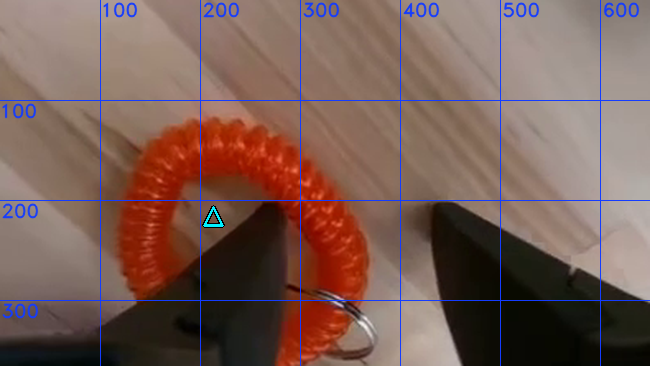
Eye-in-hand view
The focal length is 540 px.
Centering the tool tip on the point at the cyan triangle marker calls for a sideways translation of 1.2 in left.
